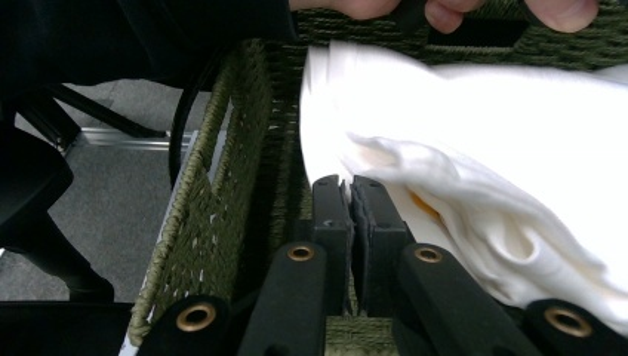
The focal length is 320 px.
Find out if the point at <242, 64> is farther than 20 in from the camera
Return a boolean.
false

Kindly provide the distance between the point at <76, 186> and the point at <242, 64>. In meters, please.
1.175 m

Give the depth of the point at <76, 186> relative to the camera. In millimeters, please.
1119 mm

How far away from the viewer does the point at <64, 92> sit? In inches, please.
39.3 in

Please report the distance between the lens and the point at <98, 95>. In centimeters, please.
137.4 cm

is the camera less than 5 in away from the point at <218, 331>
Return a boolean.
true

